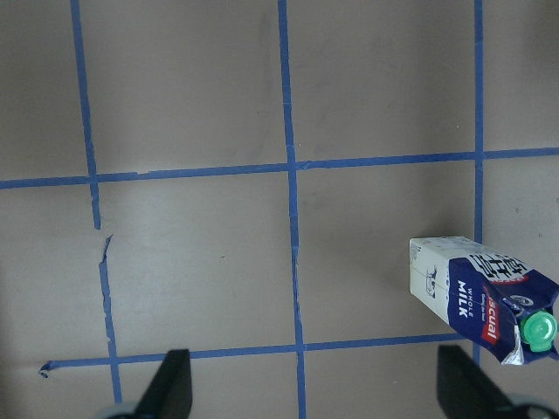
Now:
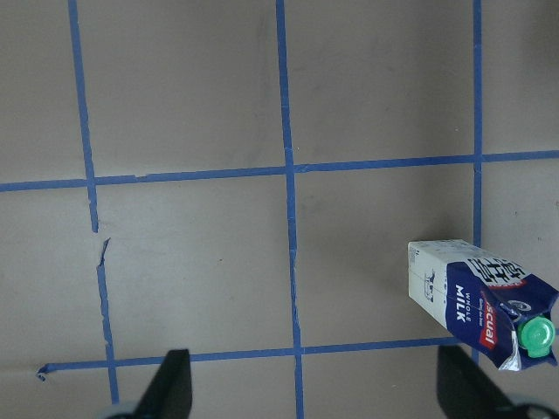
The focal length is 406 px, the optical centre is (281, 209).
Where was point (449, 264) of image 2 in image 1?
[451, 260]
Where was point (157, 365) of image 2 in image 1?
[159, 363]
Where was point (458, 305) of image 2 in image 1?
[461, 301]
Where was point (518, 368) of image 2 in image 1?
[521, 363]
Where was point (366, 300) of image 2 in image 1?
[368, 297]
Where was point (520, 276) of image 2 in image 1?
[521, 271]
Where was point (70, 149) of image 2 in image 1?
[72, 146]
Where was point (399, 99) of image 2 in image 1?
[401, 96]
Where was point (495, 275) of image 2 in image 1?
[497, 271]
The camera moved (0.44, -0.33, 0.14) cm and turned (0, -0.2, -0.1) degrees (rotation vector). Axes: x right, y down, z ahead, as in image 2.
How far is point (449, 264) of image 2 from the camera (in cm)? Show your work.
Match in image 1: (451, 260)
Lens distortion: small
Corrected for the turn = (451, 260) rotated by (0, 0.2, 0.1) degrees = (453, 260)
Disparity in x = 453 - 449 = 4 px, too small to triangulate
Depth ≈ 41.2 cm
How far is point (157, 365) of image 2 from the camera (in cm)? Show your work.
Match in image 1: (159, 363)
Lens distortion: small
Corrected for the turn = (159, 363) rotated by (0, 0.2, 0.1) degrees = (160, 363)
Disparity in x = 160 - 157 = 3 px, too small to triangulate
Depth ≈ 53.3 cm
